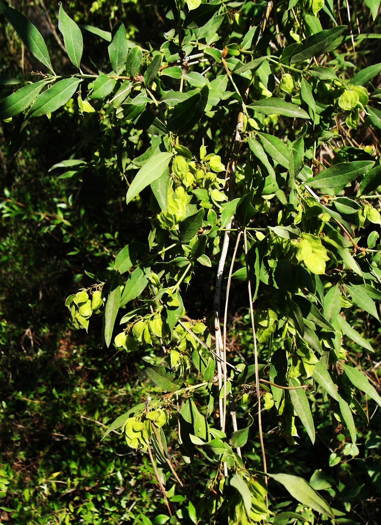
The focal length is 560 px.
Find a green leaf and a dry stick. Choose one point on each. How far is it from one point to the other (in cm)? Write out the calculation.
Green leaf: at (339, 174), depth ~ 49.4 cm
Dry stick: at (256, 364), depth ~ 46.6 cm
Gap in the image plane ~ 17.9 cm
Depth gap = 49.4 - 46.6 = 2.8 cm
Distance = sqrt(gap in the image plane**2 + depth gap**2) = sqrt(17.9**2 + 2.8**2) = 18.1 cm
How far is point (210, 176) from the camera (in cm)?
49.6
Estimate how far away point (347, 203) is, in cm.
50.6
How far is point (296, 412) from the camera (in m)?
0.497
